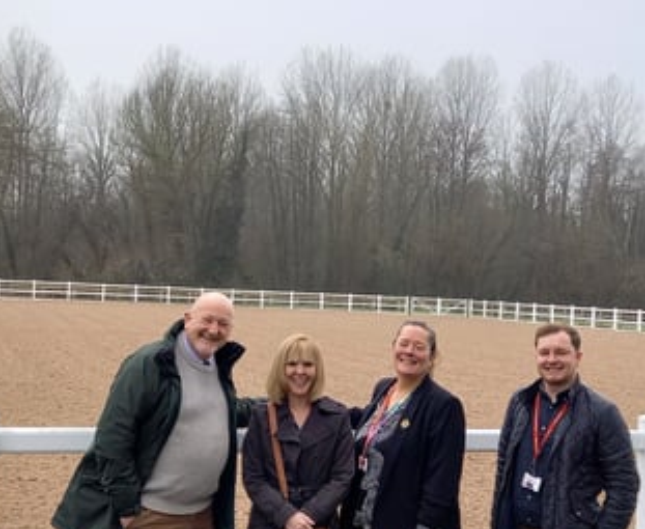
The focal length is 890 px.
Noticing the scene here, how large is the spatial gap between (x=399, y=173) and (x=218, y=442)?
211ft

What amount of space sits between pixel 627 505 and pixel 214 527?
145 centimetres

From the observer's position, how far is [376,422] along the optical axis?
128 inches

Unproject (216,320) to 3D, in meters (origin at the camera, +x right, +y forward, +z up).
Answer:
(-0.37, 3.07, -0.20)

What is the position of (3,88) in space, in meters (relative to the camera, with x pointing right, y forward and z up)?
(-23.25, 63.67, 12.81)

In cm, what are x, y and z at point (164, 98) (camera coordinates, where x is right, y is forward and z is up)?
(-1153, 6436, 1209)

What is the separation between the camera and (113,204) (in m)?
63.7

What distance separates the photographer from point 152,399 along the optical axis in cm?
296

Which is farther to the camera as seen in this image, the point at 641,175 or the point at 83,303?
the point at 641,175

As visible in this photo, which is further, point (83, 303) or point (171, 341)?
point (83, 303)

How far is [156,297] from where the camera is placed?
50645mm

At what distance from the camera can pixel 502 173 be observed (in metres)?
67.3

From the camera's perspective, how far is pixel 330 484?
3077 millimetres

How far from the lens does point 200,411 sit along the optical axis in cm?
306

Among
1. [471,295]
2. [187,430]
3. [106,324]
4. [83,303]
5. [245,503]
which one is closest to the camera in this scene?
[187,430]

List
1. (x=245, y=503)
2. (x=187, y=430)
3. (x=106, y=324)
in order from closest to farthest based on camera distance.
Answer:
(x=187, y=430) < (x=245, y=503) < (x=106, y=324)

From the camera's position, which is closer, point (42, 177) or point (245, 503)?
point (245, 503)

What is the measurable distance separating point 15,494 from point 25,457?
1440 millimetres

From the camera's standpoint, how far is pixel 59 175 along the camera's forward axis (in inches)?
2494

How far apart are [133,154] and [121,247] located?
721cm

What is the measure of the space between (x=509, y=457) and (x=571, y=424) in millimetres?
279

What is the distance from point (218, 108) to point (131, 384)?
64.7m

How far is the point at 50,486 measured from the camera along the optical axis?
7146mm
